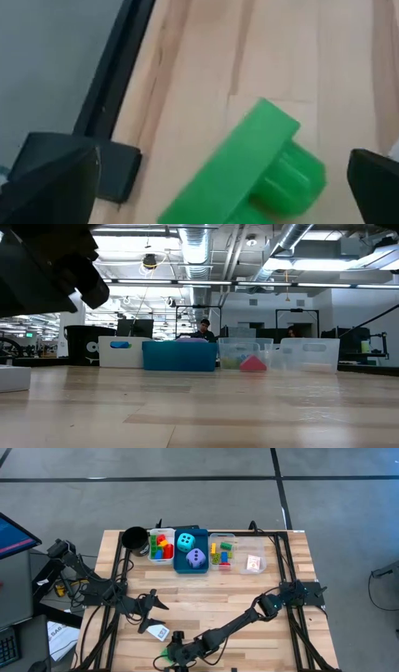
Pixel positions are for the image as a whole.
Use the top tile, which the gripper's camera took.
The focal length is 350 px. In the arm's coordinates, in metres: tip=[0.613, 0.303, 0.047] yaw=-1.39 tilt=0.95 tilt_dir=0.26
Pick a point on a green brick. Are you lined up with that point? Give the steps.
Green brick: at (243, 192)
Where the gripper would land, going straight down: (227, 179)
Error right in the picture ≈ 0.005 m
Error up in the picture ≈ -0.004 m
Picture right, in the arm's axes = (cos(yaw), sin(yaw)) = (cos(-1.39), sin(-1.39)) = (0.180, -0.984)
Picture up, in the arm's axes = (-sin(yaw), cos(yaw)) = (0.984, 0.180)
Move = error right · picture right + error up · picture up = 0.005 · (0.180, -0.984) + (-0.004) · (0.984, 0.180) = (-0.003, -0.006) m
Goal = tip + move = (0.613, 0.303) + (-0.003, -0.006) = (0.610, 0.297) m
Length of the move = √((-0.003)² + (-0.006)²) = 0.007 m
Lined up (within 0.02 m)? 0.007 < 0.02, so yes
